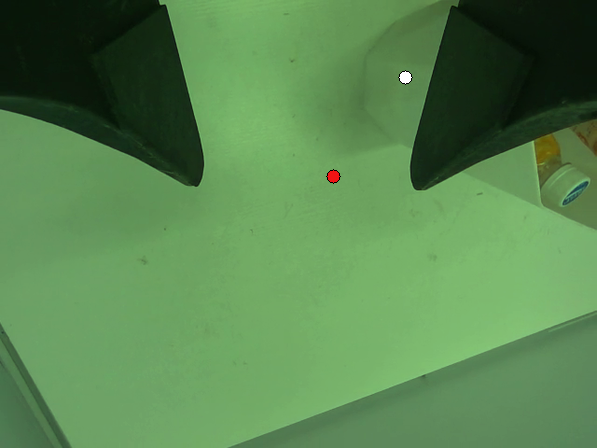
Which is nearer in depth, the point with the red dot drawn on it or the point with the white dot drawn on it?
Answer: point with the white dot drawn on it
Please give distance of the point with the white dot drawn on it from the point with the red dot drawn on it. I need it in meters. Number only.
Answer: 0.174
